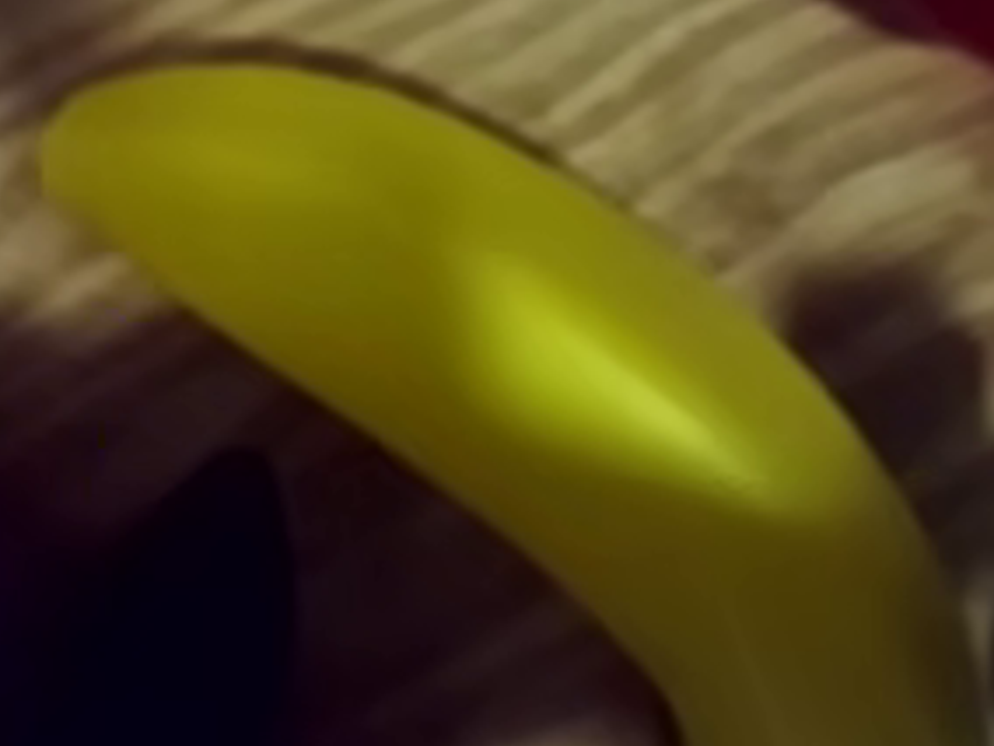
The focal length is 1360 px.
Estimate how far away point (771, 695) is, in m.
0.126
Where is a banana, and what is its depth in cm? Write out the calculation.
Position in the image: (533, 390)
Opposite edges: (476, 513), (703, 275)
Size in the image = √((703 - 476)² + (513 - 275)²) = 329 px
Physical size ≈ 3.1 cm
Depth = focal length × physical size / size in the image = 1360 × 3.1 / 329 = 12.8 cm
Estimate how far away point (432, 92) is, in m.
0.148
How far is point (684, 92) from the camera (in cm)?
15.2
